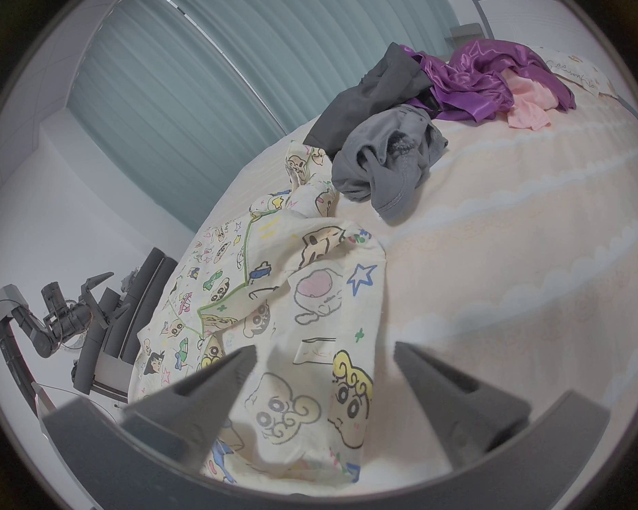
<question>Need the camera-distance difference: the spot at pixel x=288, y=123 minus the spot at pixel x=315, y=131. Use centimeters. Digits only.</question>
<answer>88.1</answer>
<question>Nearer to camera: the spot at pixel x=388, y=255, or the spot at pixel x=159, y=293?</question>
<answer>spot at pixel x=388, y=255</answer>
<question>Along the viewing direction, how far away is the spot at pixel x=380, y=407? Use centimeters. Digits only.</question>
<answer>7.3</answer>
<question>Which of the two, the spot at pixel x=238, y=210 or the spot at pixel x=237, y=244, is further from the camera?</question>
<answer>spot at pixel x=238, y=210</answer>
